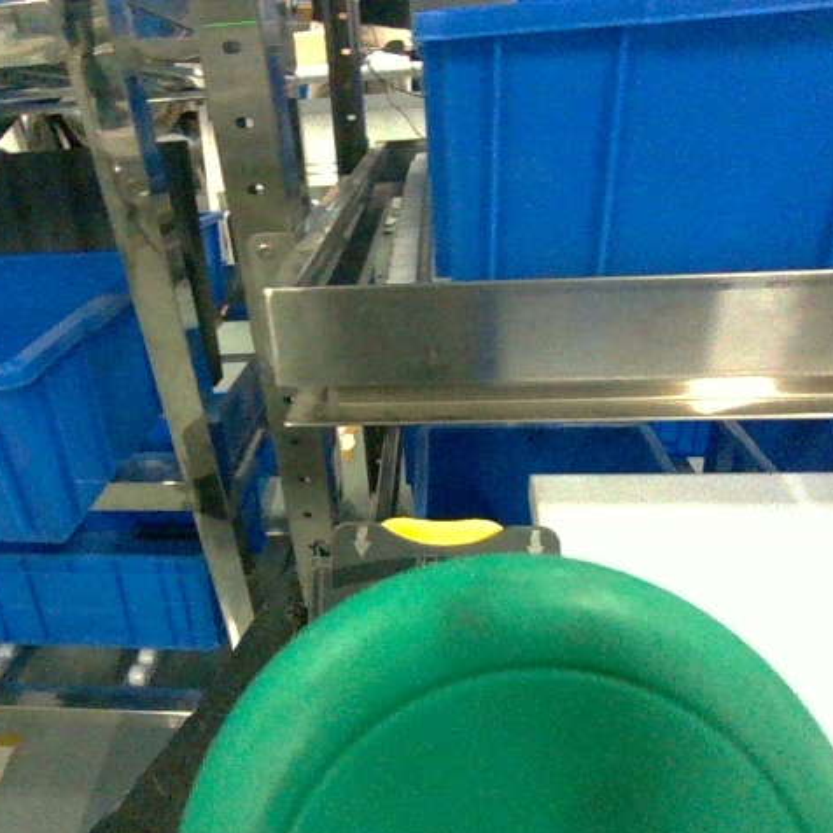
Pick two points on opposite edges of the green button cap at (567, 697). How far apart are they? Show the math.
Real size ≈ 6.3 cm
Endpoints: (240, 697), (797, 697)
Size in pixels = 797 − 240 = 557 px
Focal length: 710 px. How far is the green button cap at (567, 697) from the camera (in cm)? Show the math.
Depth = focal length × real size / size in pixels = 710 × 6.3 / 557 = 8.0 cm
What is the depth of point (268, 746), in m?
0.08
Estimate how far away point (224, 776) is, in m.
0.08
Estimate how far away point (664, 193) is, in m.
0.42
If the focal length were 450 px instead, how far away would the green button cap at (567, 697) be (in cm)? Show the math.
Depth = focal length × real size / size in pixels = 450 × 6.3 / 557 = 5.1 cm
